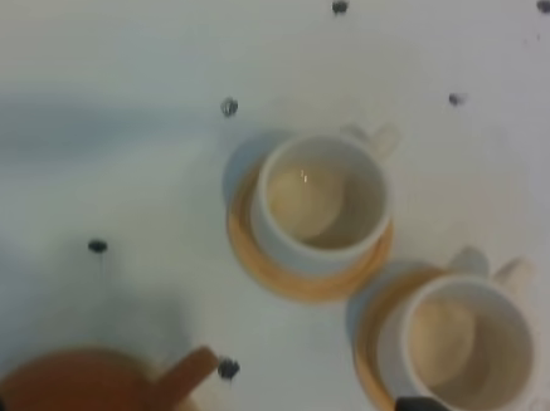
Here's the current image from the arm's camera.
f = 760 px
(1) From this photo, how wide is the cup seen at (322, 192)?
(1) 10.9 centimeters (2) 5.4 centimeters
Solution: 2
